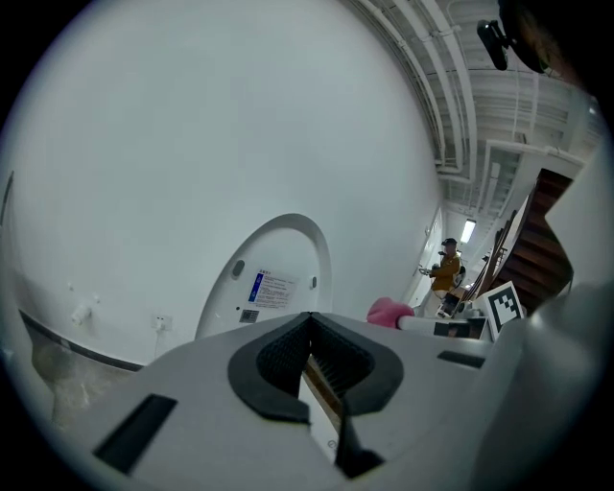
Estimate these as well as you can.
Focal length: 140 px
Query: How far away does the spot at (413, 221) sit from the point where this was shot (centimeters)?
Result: Approximately 128.2 cm.
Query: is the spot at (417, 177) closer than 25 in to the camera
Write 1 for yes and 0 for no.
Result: 0
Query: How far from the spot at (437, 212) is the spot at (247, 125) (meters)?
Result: Estimated: 2.914 m.
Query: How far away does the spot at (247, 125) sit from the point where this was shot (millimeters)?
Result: Around 317 mm.
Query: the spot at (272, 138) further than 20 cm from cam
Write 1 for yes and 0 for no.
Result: 1
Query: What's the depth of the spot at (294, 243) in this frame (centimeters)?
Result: The depth is 42.0 cm.
